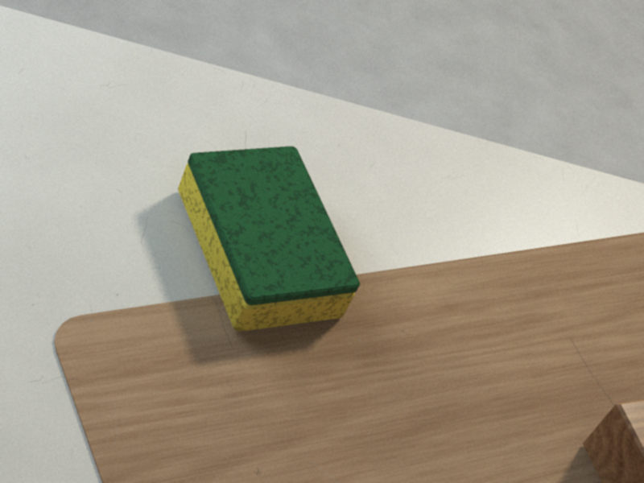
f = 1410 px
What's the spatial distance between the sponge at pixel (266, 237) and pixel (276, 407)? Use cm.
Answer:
7.9
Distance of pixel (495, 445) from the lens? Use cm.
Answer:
63.8
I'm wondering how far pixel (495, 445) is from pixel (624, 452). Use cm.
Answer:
5.7
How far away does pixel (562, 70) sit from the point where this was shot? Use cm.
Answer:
201.8
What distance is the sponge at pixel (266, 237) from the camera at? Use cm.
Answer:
63.9
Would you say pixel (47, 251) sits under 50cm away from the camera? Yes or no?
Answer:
No.
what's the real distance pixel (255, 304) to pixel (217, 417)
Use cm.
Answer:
5.3
